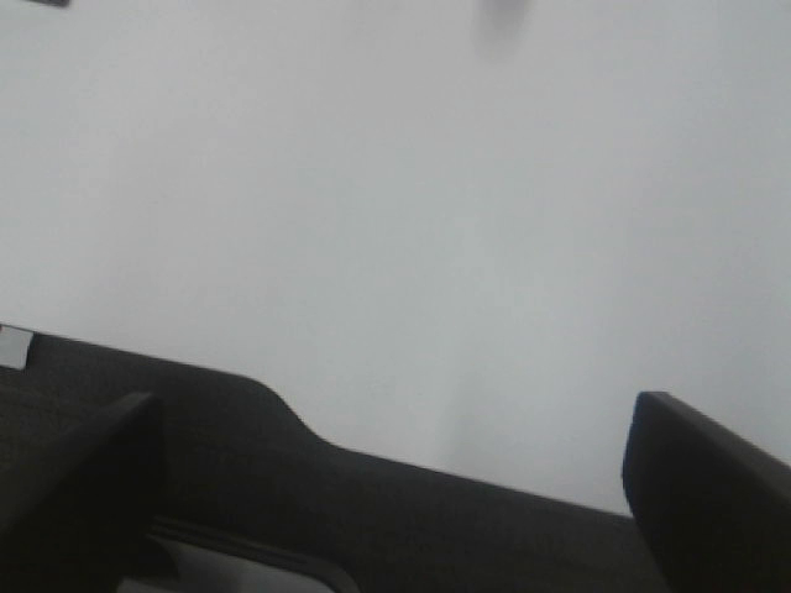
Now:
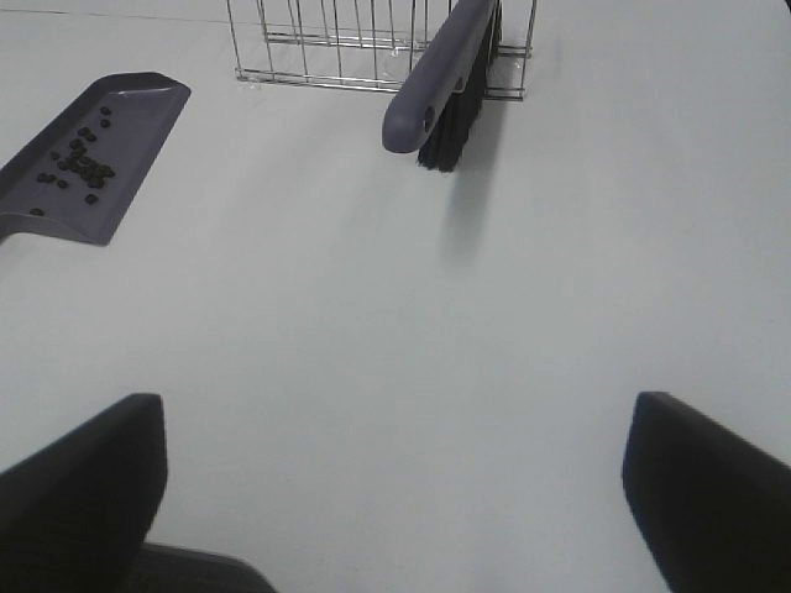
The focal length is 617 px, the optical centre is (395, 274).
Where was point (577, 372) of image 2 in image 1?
[622, 181]
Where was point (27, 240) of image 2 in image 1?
out of view
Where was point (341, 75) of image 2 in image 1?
out of view
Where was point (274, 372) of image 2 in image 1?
[274, 171]
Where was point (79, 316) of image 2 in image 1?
[43, 92]
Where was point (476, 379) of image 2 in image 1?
[504, 187]
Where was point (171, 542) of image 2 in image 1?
[176, 351]
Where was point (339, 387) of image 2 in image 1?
[347, 191]
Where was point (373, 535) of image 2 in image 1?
[383, 353]
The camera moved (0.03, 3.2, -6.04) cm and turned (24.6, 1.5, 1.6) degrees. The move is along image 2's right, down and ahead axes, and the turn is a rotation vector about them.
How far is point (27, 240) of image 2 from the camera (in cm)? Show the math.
Match in image 1: out of view, so can't triangulate
Depth by eye ≈ 49.6 cm
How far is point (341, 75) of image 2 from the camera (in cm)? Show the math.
Match in image 1: out of view, so can't triangulate
Depth by eye ≈ 64.2 cm
